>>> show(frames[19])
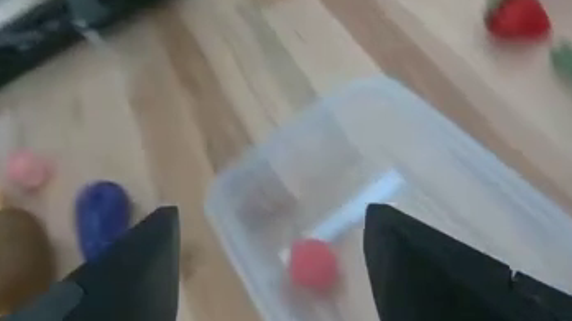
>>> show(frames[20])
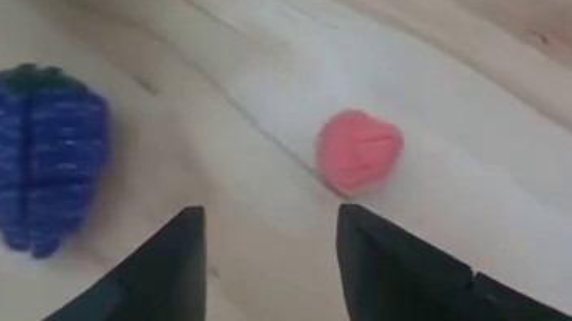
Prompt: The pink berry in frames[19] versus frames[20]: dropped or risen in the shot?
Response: dropped

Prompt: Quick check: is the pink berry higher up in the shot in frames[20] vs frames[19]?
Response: yes

